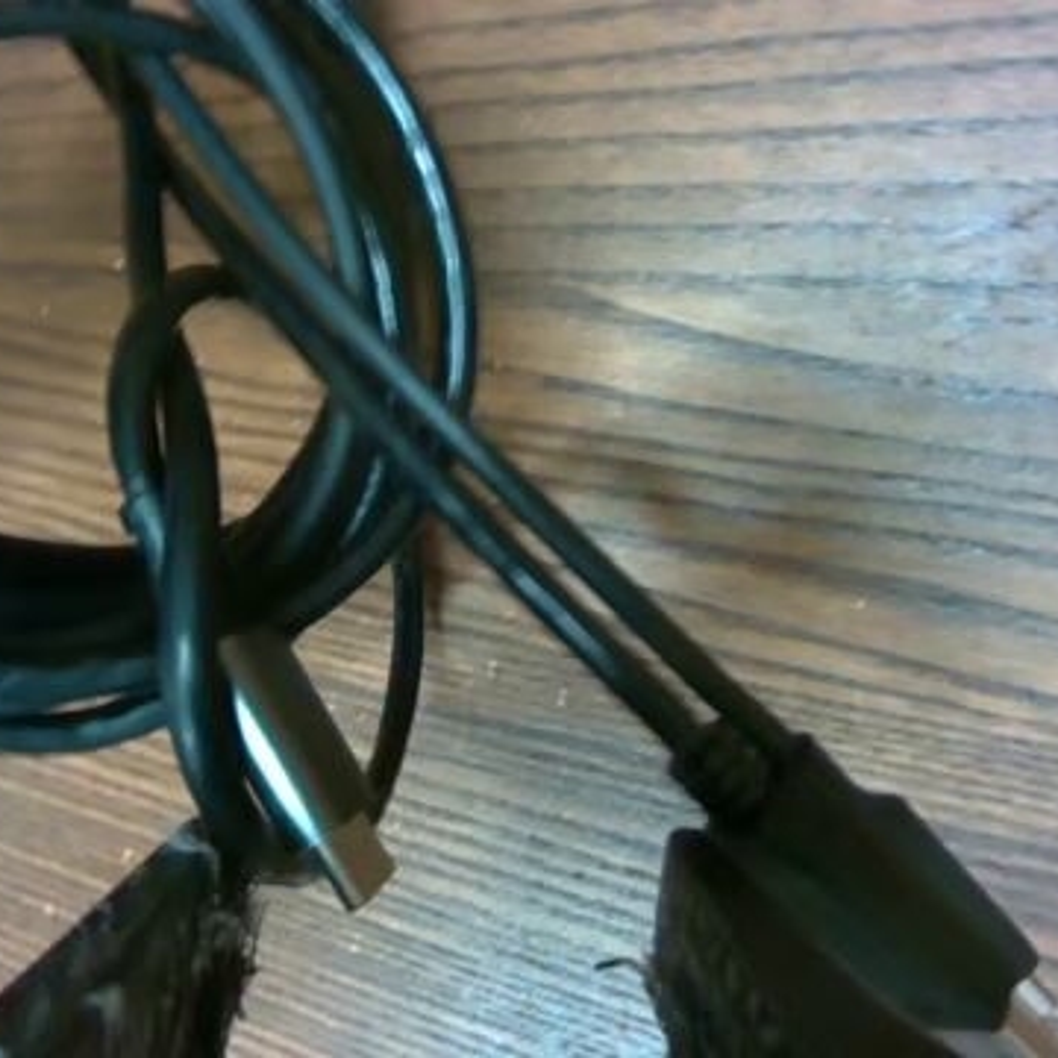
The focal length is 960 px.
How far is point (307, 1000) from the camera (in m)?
0.176
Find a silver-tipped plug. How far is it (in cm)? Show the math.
Position in the image: (307, 774)
Endpoints: (230, 635), (371, 897)
Apparent span = √((371 - 230)² + (897 - 635)²) = 298 px
True span ≈ 2.7 cm
Depth = focal length · true span / apparent span = 960 · 2.7 / 298 = 8.7 cm
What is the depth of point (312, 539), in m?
0.110
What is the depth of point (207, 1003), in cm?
8.0
